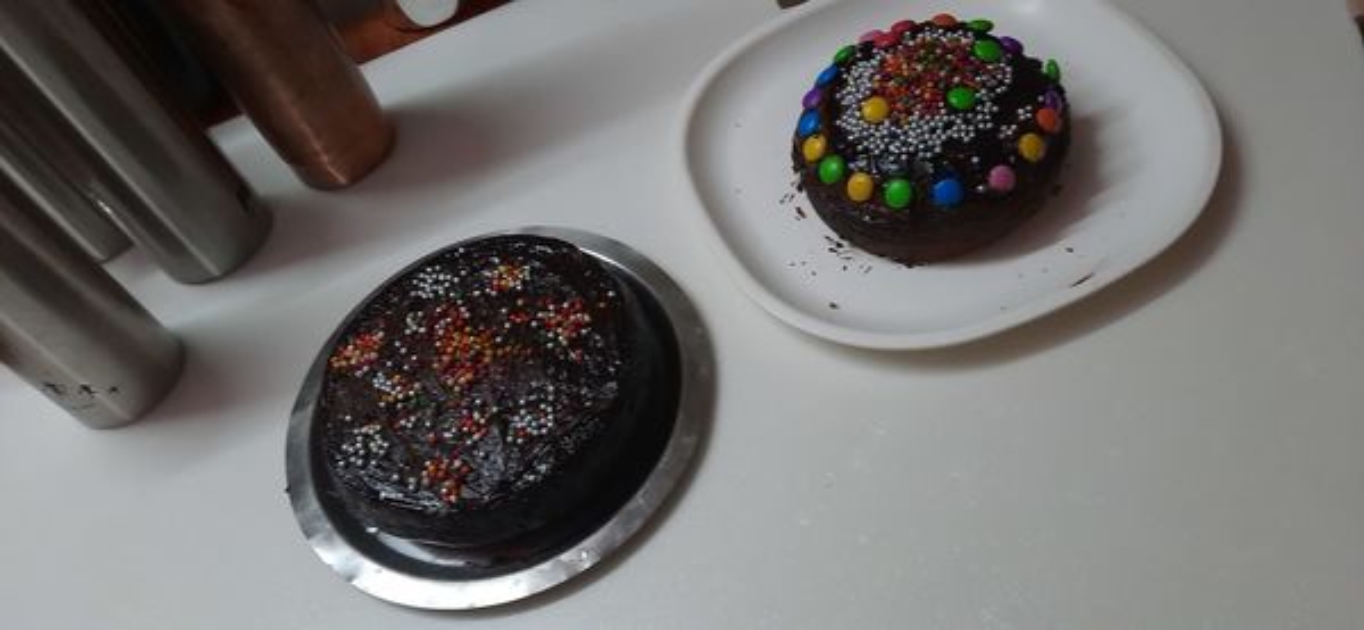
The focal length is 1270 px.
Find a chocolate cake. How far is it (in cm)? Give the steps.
Position in the image: (492, 392)
Edges: (323, 465), (655, 333)
Apparent size = √((655 − 323)² + (465 − 333)²) = 357 px
Physical size ≈ 17.2 cm
Distance = focal length × physical size ÷ apparent size = 1270 × 17.2 ÷ 357 = 61.2 cm
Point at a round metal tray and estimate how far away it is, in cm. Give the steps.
Position in the image: (512, 578)
Edges: (335, 569), (708, 351)
Apparent size = √((708 − 335)² + (569 − 351)²) = 432 px
Physical size ≈ 21.0 cm
Distance = focal length × physical size ÷ apparent size = 1270 × 21.0 ÷ 432 = 61.7 cm
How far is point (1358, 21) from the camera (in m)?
0.71
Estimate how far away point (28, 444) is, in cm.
72.6
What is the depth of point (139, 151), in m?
0.69
